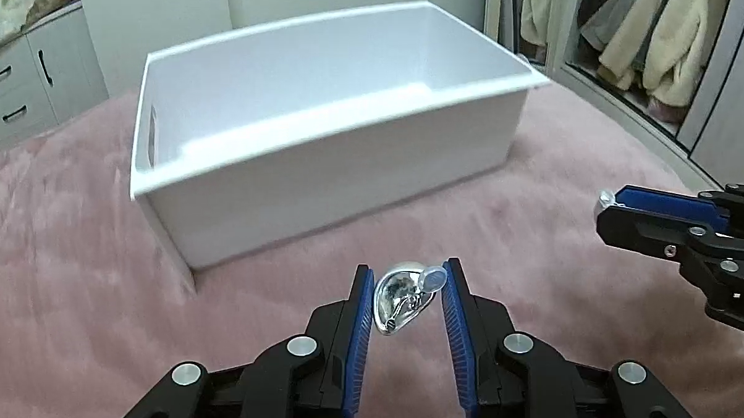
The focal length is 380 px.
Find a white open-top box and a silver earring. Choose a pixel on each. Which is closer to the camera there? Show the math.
White open-top box: at (330, 149), depth ~ 22.0 cm
Silver earring: at (398, 300), depth ~ 11.4 cm
Depths: 11.4 < 22.0
Closer to the camera: silver earring
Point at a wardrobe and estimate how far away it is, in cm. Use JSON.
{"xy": [664, 13], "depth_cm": 112.3}
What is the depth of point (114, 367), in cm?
17.1
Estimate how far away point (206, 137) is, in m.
0.337
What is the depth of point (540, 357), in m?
0.072
